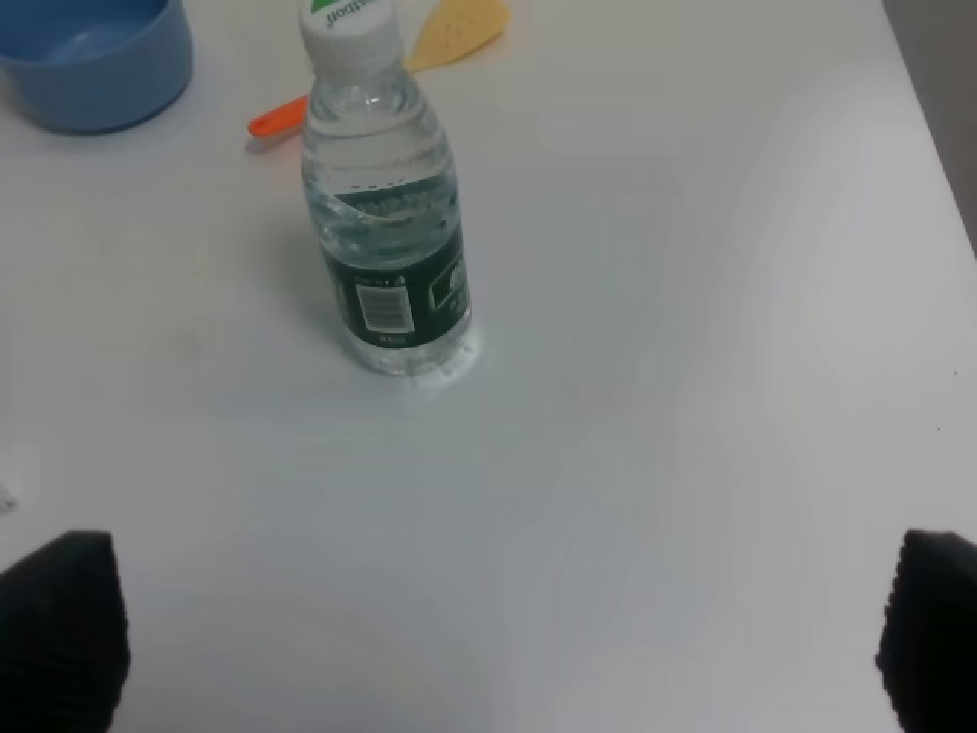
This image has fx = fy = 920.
Input: How should the TCP move, along its own three axes, to reach the bottle near 377,167?
Output: left by 1.7in; up by 0.6in; forward by 9.4in
